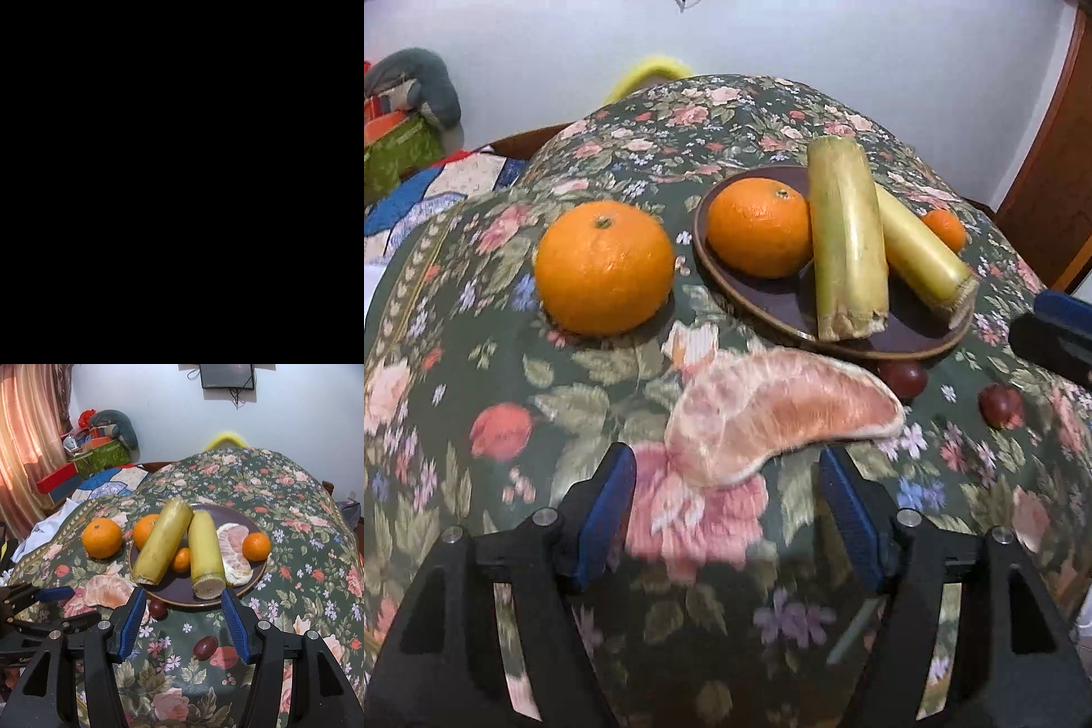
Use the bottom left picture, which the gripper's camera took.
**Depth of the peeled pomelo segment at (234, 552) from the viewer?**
~209 mm.

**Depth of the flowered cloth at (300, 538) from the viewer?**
~239 mm.

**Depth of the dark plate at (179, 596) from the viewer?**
~189 mm.

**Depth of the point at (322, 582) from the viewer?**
~184 mm.

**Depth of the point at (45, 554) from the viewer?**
~308 mm.

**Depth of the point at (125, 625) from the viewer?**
~76 mm.

